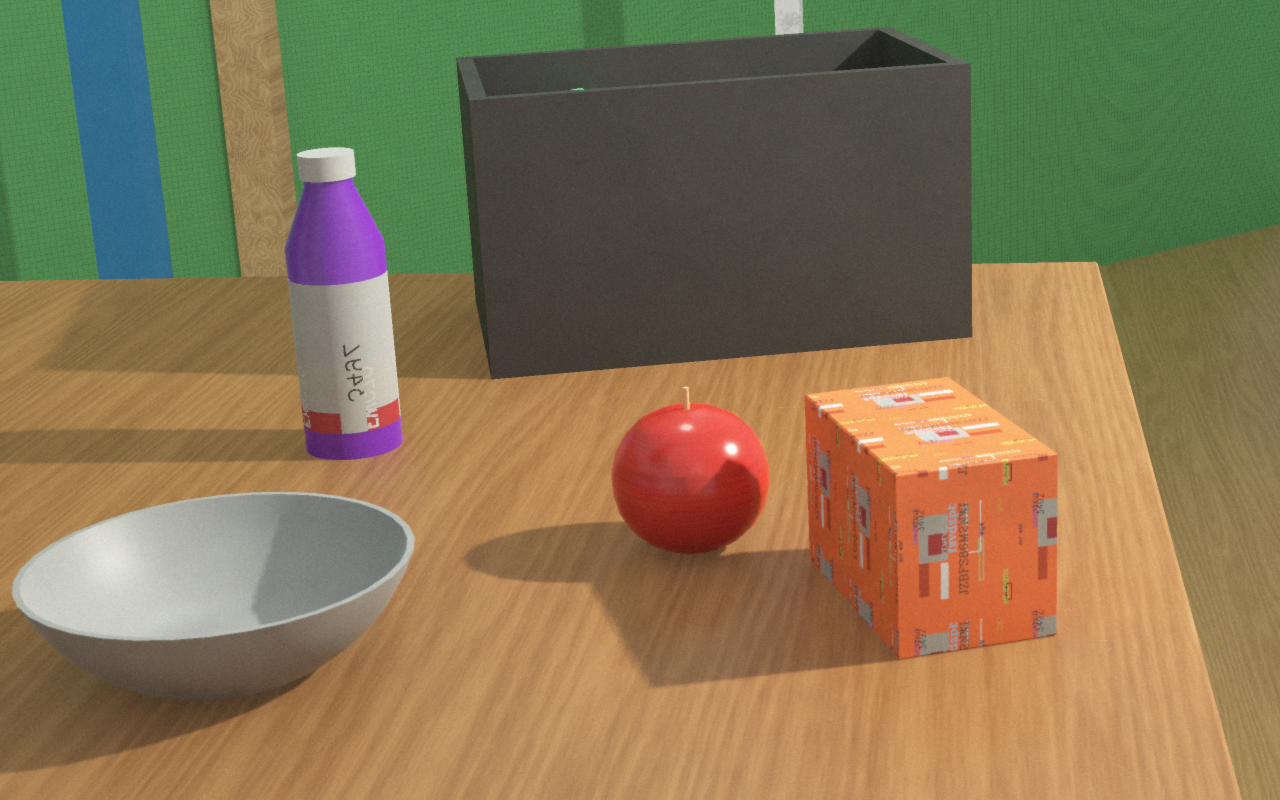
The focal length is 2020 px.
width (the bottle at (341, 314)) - 5.2 centimeters
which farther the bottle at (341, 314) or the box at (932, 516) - the bottle
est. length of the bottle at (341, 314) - 16.8 centimeters
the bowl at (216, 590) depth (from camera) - 89.4 centimeters
